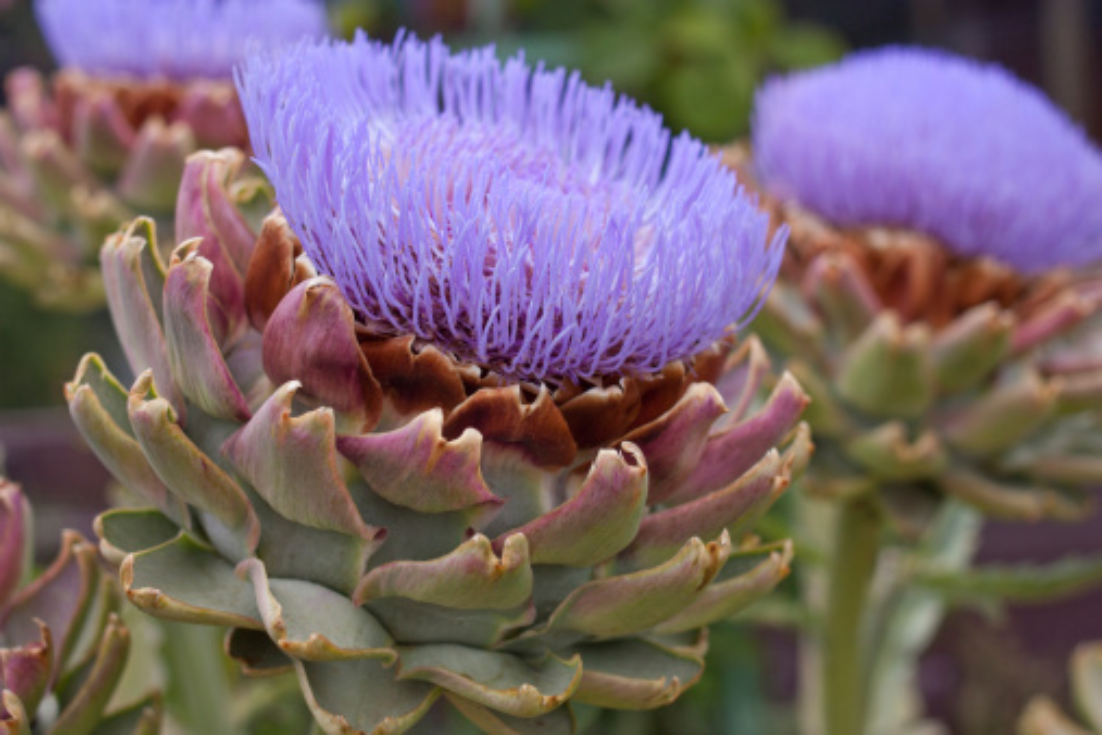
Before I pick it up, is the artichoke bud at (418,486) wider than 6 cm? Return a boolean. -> True
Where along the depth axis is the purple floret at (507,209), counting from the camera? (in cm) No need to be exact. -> 26
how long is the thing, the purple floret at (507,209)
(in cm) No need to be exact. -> 8
